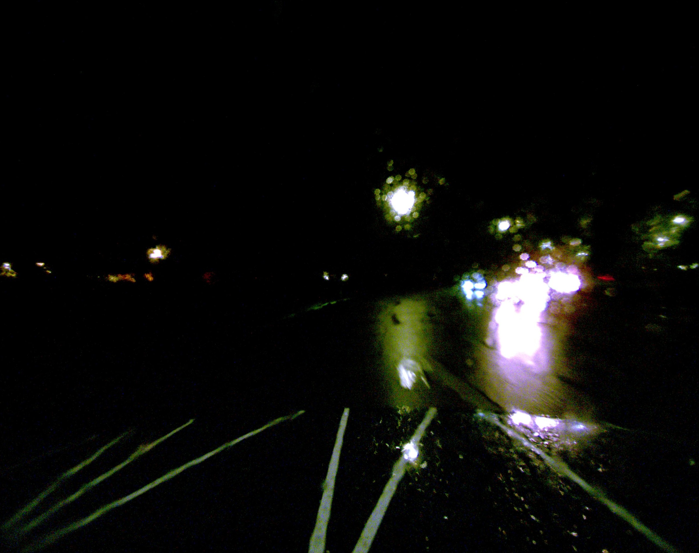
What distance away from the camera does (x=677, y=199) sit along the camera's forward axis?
16042mm

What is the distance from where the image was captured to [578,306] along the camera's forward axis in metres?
12.7

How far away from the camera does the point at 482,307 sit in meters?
13.2

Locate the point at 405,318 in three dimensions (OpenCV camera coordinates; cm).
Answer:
(239, 170, 1039)

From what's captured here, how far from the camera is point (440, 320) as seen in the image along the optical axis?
9.70 metres

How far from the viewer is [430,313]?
11760mm

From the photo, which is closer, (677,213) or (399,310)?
(399,310)

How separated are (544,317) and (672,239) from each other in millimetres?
15025

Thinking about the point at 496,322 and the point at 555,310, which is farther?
the point at 555,310

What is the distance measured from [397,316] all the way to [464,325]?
9.97 feet

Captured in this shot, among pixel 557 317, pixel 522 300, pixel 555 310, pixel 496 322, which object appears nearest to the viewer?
pixel 496 322

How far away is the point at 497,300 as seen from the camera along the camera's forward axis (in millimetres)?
16725

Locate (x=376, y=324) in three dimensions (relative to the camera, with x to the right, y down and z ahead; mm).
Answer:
(1067, 1725, 9231)

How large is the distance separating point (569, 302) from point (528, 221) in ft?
28.7

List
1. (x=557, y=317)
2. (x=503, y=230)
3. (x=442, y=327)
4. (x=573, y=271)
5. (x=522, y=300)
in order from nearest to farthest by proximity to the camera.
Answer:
1. (x=442, y=327)
2. (x=557, y=317)
3. (x=522, y=300)
4. (x=503, y=230)
5. (x=573, y=271)

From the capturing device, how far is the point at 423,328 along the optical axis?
8.24 meters

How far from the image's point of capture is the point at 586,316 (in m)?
9.78

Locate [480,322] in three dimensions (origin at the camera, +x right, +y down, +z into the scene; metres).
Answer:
(4.80, 1.64, 9.12)

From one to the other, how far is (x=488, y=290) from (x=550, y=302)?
1444 centimetres

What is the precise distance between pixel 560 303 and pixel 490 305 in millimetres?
4157

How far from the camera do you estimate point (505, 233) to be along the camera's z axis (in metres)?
47.0

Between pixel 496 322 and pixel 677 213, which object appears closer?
pixel 496 322

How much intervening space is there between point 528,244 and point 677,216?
1265 inches
